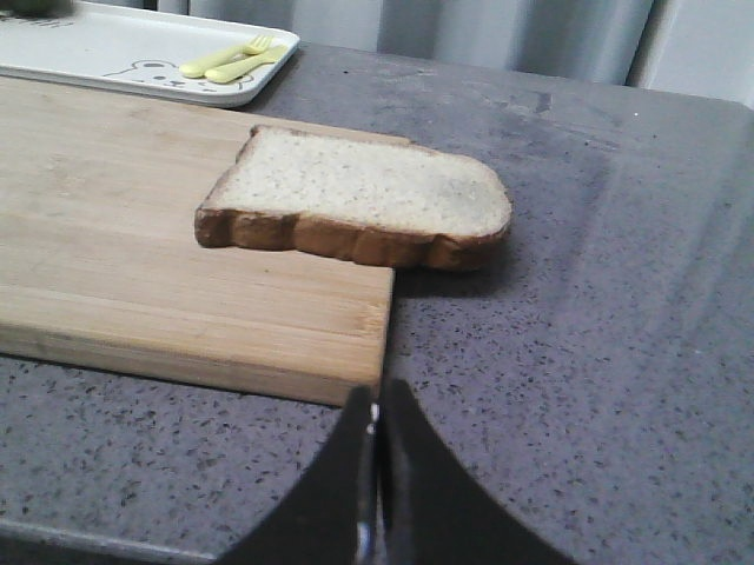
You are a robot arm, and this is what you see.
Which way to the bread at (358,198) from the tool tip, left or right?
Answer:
Left.
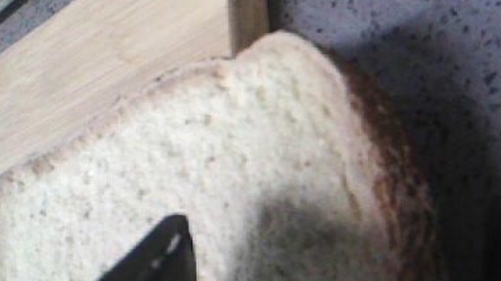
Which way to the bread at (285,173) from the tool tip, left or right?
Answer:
Left.
